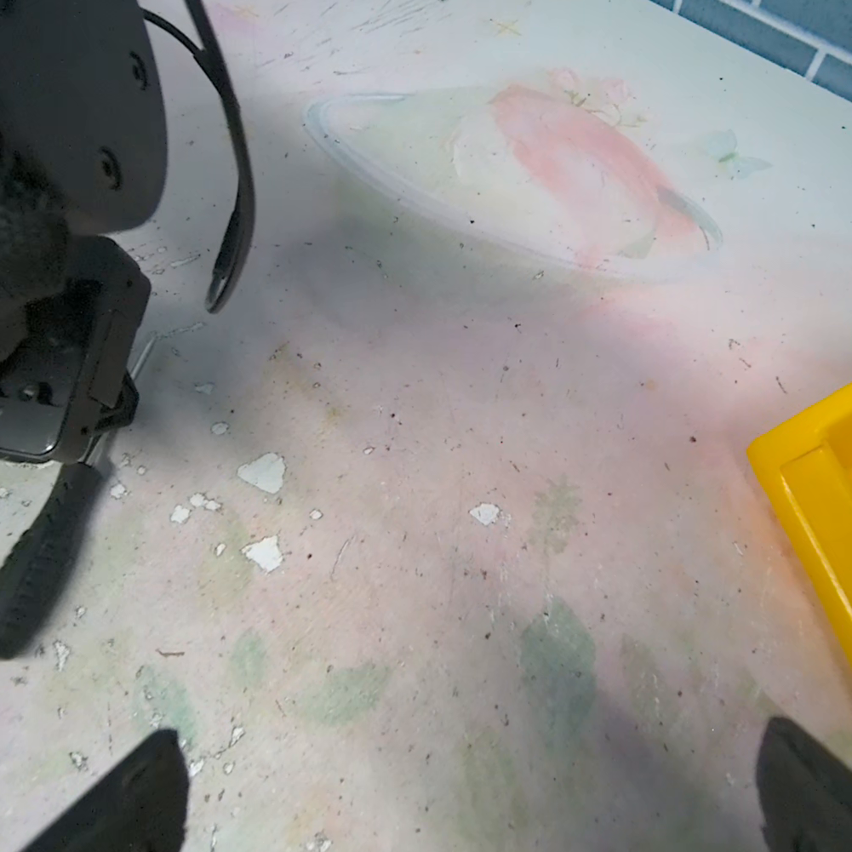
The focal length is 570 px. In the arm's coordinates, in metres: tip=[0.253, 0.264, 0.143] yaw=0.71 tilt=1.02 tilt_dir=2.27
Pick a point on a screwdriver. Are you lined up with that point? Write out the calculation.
Screwdriver: at (37, 568)
Going straight down, the gripper lands at: (443, 777)
Error right in the picture ≈ -0.158 m
Error up in the picture ≈ 0.066 m
Picture right, in the arm's axes = (cos(yaw), sin(yaw)) = (cos(0.71), sin(0.71)) = (0.758, 0.652)
Picture up, in the arm's axes = (-sin(yaw), cos(yaw)) = (-0.652, 0.758)
Move = error right · picture right + error up · picture up = -0.158 · (0.758, 0.652) + 0.066 · (-0.652, 0.758) = (-0.163, -0.053) m
New position = tip + move = (0.253, 0.264) + (-0.163, -0.053) = (0.090, 0.211) m
Distance to move = √((-0.163)² + (-0.053)²) = 0.171 m
Lined up (within 0.02 m)? 0.171 ≥ 0.02, so no
